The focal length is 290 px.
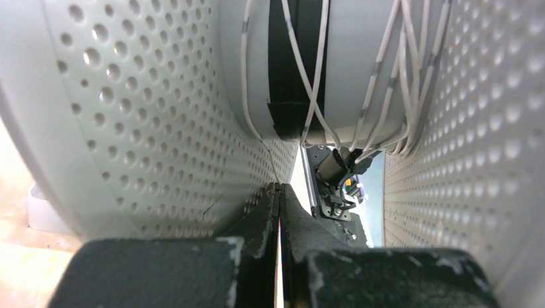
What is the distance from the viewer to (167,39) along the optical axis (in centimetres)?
6.8

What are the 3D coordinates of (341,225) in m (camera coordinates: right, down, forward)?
(0.129, 0.134, 0.526)

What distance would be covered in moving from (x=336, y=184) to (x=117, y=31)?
54.6cm

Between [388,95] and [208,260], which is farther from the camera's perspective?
[388,95]

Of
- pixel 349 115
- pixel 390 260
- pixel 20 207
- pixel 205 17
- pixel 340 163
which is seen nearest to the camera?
pixel 390 260

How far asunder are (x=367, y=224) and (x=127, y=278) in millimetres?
591

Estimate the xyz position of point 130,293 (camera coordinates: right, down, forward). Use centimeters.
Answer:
(-1.5, 1.5, 3.0)

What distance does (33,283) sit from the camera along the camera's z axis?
0.26 metres

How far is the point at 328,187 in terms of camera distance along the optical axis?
0.57m

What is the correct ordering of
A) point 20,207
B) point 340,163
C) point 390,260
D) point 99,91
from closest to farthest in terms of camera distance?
point 390,260 → point 99,91 → point 20,207 → point 340,163

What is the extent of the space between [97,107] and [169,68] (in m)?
0.02

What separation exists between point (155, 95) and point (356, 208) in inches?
22.52

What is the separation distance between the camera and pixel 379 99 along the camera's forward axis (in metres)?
0.10

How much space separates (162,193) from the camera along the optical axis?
72 mm

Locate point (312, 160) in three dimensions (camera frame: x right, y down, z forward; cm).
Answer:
(8.6, 1.4, 61.3)

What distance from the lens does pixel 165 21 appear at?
6.7 centimetres

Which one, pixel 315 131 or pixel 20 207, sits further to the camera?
pixel 20 207

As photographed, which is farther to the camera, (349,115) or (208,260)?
(349,115)

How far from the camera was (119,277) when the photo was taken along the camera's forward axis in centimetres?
3.2

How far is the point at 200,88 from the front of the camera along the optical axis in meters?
0.08

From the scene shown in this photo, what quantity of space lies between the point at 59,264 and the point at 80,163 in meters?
0.31

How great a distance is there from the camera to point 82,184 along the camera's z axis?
0.05 meters

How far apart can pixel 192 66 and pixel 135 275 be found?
0.200ft
